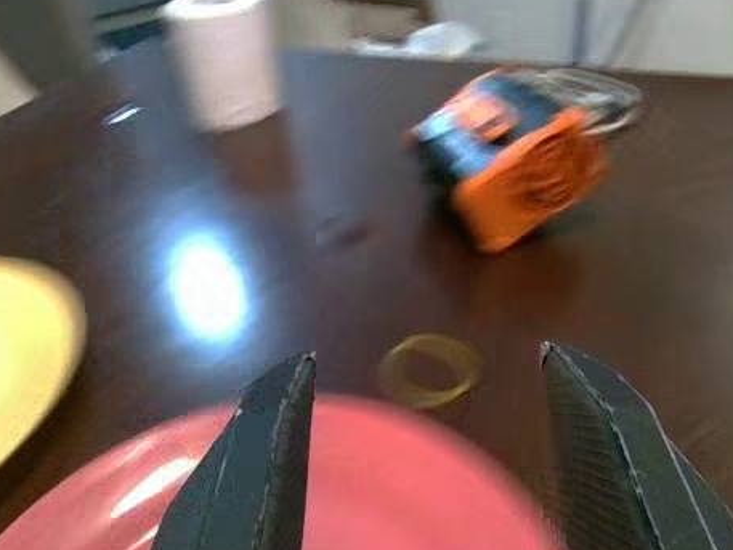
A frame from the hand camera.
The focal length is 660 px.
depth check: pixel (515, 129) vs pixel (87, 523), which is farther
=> Pixel (515, 129) is deeper.
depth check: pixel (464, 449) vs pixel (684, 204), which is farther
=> Pixel (684, 204) is deeper.
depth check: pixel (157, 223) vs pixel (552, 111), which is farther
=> Pixel (157, 223) is deeper.
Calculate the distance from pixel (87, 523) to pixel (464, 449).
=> My estimate is 14.7 cm.
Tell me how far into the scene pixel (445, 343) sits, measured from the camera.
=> Estimated at 31.9 cm.
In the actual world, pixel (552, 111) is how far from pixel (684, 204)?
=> That's roughly 11.1 cm.
